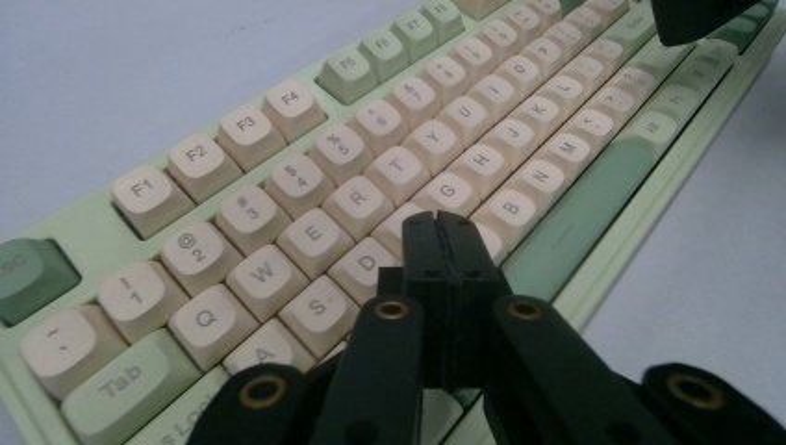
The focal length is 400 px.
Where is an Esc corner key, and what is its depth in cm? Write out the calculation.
Pixel: (28, 279)
Opposite edges: (40, 240), (40, 308)
Apparent size = 308 − 240 = 68 px
True size ≈ 1.9 cm
Depth = focal length × true size ÷ apparent size = 400 × 1.9 ÷ 68 = 11.2 cm
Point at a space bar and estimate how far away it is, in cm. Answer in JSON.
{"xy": [584, 214], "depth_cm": 13.5}
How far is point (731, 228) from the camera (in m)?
0.17
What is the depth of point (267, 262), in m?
0.12
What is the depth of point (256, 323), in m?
0.11
